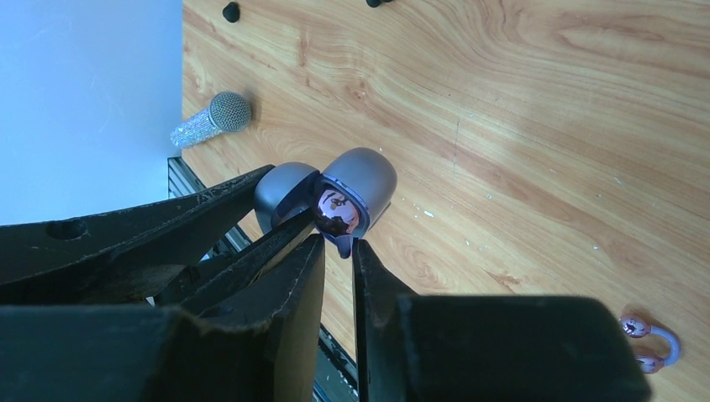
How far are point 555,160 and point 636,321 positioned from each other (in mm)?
97

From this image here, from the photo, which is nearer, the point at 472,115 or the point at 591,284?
the point at 591,284

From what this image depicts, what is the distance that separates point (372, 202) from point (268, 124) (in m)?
0.339

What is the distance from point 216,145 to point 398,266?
1.229 ft

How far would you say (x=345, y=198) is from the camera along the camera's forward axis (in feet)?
0.430

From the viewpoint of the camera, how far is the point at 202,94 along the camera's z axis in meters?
0.560

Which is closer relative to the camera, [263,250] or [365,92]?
[263,250]

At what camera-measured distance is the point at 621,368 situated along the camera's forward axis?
3.1 cm

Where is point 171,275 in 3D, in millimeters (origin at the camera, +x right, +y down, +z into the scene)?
(-74, 30, 145)

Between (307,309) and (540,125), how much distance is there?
0.183 metres

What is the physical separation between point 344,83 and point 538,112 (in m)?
0.173

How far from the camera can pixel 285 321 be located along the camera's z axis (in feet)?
0.243

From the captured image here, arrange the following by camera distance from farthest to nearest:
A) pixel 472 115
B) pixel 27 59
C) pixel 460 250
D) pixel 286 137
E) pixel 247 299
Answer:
pixel 27 59 → pixel 286 137 → pixel 460 250 → pixel 472 115 → pixel 247 299

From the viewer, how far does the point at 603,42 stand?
0.187 metres

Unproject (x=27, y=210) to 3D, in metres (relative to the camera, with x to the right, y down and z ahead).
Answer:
(-0.573, 0.017, 0.618)

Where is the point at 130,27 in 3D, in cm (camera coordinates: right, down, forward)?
(-36.4, -28.1, 57.4)

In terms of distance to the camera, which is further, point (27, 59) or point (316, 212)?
point (27, 59)

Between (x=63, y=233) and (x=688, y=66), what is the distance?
0.256m

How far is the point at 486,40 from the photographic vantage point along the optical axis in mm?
230

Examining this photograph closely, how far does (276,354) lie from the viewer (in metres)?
0.067

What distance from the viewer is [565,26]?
0.648 feet

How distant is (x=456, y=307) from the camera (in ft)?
0.112

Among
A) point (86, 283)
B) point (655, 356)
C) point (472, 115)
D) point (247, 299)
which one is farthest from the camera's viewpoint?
point (472, 115)
